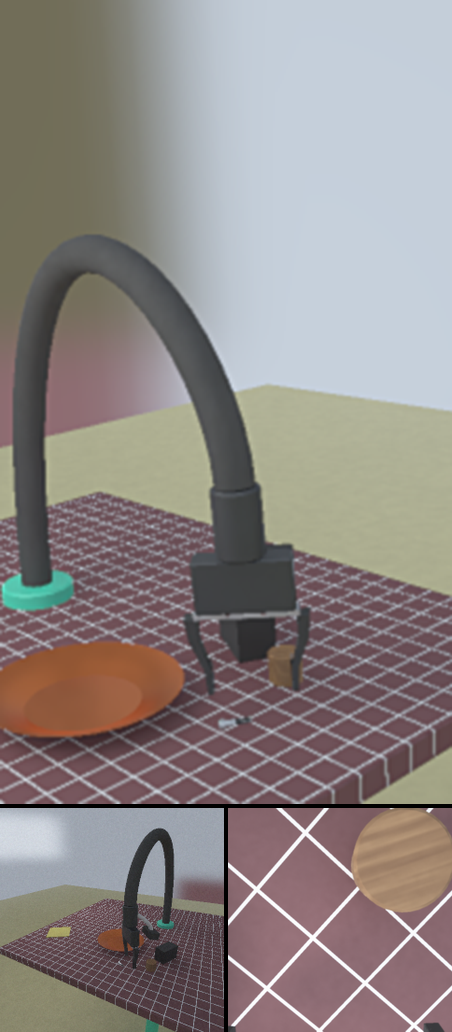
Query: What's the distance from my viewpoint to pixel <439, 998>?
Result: 128 millimetres
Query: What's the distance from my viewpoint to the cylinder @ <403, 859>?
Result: 86 millimetres
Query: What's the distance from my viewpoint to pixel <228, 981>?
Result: 128 millimetres
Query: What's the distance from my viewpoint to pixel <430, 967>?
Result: 125 millimetres
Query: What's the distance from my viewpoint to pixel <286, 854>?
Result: 118 millimetres
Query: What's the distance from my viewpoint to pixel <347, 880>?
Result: 119 millimetres
